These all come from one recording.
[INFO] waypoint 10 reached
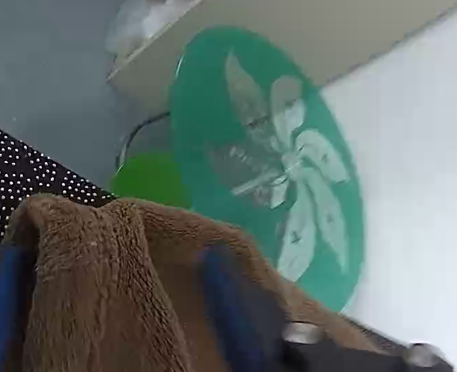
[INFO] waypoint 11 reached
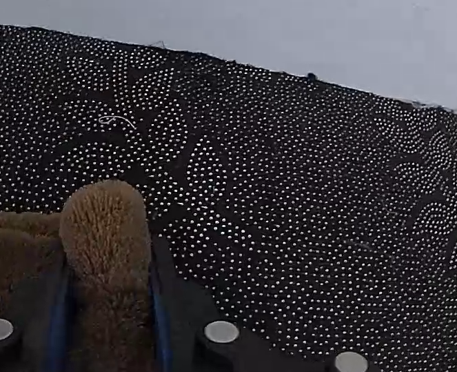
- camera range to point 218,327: 0.081 m.
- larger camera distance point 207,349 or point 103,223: Point 103,223.
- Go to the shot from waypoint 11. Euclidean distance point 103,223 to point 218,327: 0.040 m.
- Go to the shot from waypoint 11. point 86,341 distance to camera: 0.092 m.
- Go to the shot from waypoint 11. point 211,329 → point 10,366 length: 0.038 m.
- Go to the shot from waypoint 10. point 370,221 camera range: 0.890 m.
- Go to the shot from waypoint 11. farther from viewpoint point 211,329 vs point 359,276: Point 359,276.
